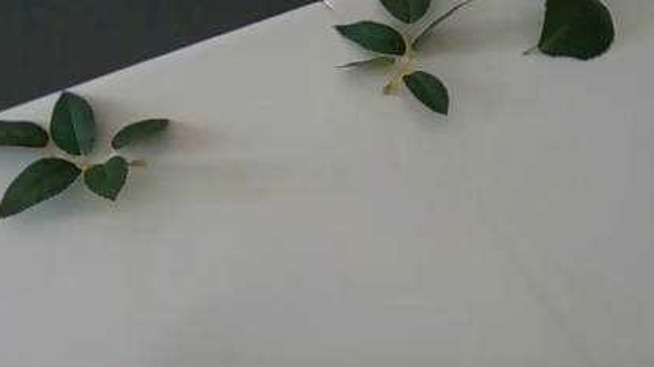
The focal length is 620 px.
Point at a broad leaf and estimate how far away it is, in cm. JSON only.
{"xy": [43, 180], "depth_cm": 39.3}
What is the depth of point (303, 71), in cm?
47.0
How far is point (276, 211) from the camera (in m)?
0.415
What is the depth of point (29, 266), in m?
0.380
